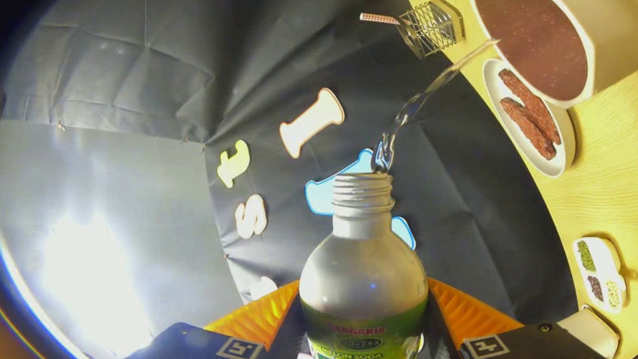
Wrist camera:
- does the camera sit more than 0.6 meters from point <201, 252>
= Yes.
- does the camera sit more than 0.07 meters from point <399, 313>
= Yes.
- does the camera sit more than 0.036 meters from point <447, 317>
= Yes.
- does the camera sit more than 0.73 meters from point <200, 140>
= Yes.
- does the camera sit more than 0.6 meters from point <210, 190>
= Yes.
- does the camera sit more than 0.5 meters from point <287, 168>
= Yes.
